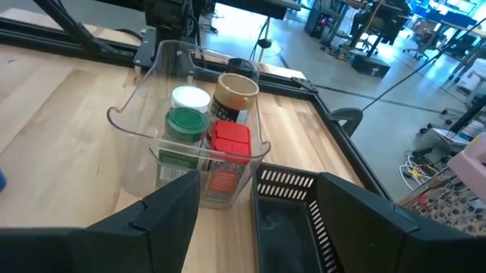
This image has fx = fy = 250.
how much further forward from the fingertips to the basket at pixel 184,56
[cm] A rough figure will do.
40 cm.

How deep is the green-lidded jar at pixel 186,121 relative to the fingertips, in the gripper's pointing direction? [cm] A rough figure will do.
15 cm.

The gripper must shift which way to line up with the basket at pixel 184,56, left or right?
Left.

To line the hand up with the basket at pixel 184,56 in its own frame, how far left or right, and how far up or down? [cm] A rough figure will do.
Left: 12 cm and up: 4 cm.

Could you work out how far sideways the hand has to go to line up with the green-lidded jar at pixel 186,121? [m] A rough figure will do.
Left: 0.07 m.

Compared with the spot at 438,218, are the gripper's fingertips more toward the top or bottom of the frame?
Top.

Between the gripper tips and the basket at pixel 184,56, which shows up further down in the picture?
The gripper tips.

